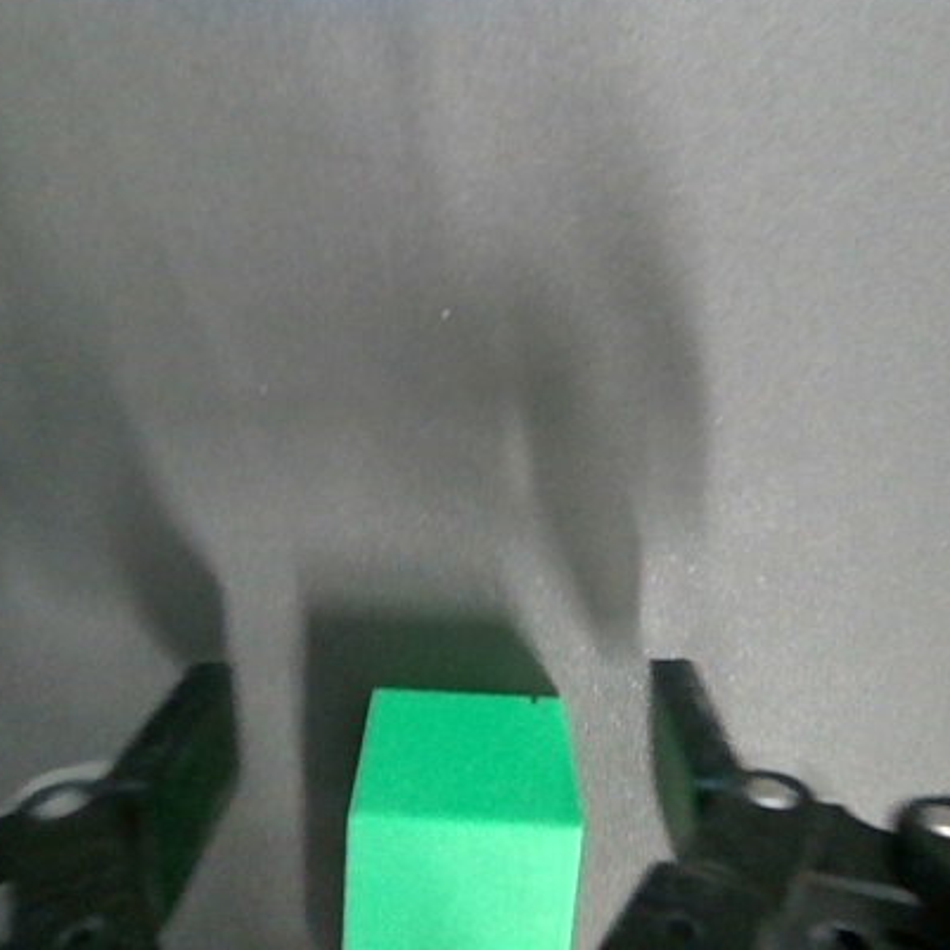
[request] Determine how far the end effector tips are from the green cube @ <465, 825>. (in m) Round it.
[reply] ~0.03 metres
